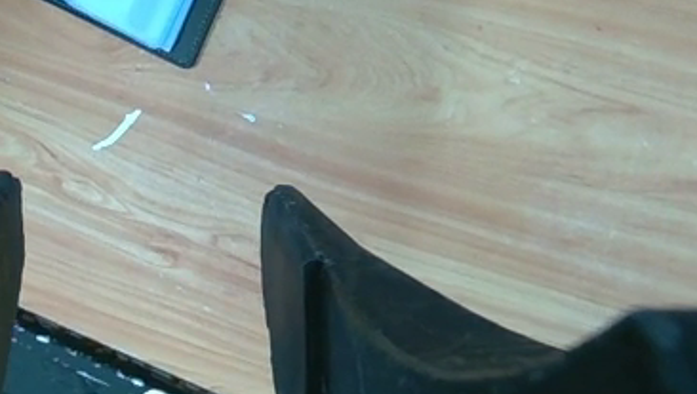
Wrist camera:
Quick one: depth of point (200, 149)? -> About 40.2 cm
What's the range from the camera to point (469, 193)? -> About 38.2 cm
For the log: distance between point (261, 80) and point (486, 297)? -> About 14.0 cm
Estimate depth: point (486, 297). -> About 38.7 cm
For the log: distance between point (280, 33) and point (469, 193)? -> About 11.2 cm
